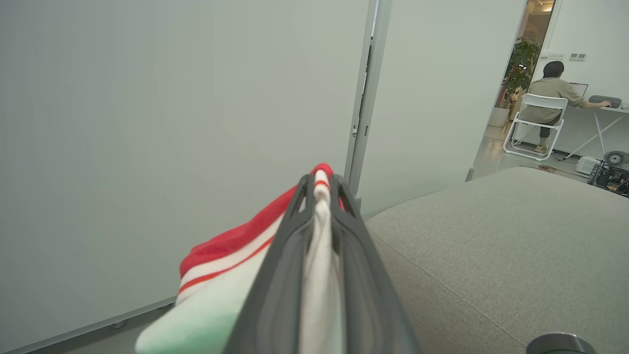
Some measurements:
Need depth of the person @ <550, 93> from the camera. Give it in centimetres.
257.0 cm.
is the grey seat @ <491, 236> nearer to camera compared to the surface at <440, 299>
No.
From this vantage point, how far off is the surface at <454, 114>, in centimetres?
107.2 cm.
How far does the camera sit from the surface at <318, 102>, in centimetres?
64.4 cm.
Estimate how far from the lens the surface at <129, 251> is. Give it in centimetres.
49.4 cm.
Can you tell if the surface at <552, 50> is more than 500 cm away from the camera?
No.
